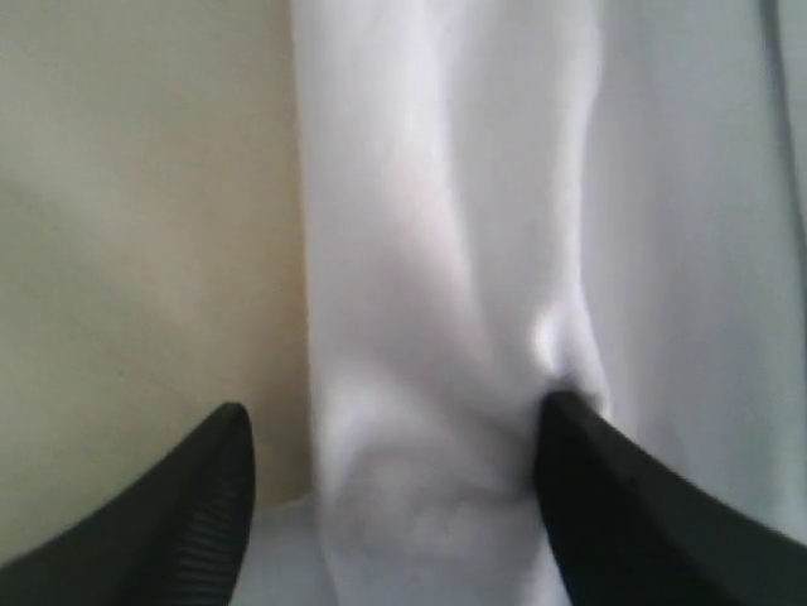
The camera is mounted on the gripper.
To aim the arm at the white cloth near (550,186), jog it 0.026 m to the right and 0.049 m up.
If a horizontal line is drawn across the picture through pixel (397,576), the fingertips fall above it.
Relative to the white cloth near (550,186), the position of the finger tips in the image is lower.
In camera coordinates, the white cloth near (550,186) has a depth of 0.115 m.
